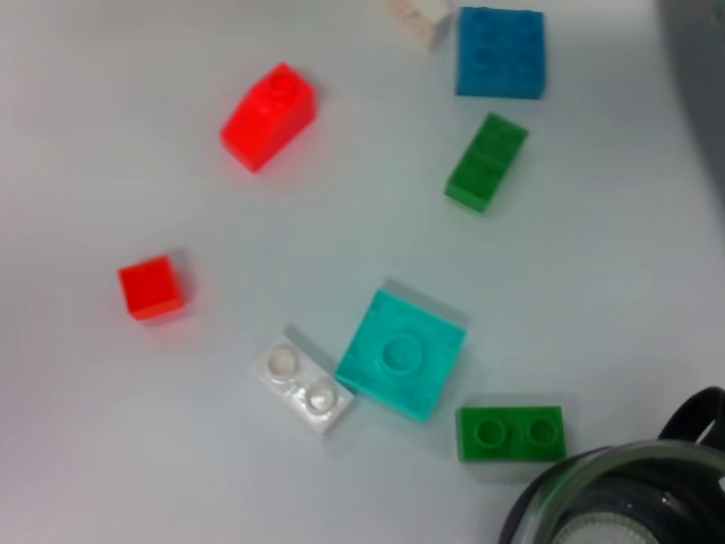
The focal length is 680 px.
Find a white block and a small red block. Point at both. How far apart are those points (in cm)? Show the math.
White block: at (286, 368), depth ≈ 23.0 cm
Small red block: at (275, 110), depth ≈ 23.8 cm
Offset in the image plane ≈ 8.9 cm
Depth offset = 23.8 - 23.0 = 0.8 cm
Distance = √(offset in the image plane² + depth offset²) = √(8.9² + 0.8²) = 8.9 cm
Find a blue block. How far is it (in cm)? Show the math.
Position in the image: (403, 350)
Edge pixels: (356, 333), (446, 378)
Apparent size = √((446 - 356)² + (378 - 333)²) = 101 px
Physical size ≈ 3.3 cm
Distance = focal length · physical size / apparent size = 680 · 3.3 / 101 = 22.2 cm
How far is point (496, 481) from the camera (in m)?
0.222
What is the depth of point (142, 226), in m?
0.242
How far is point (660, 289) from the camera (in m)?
0.243
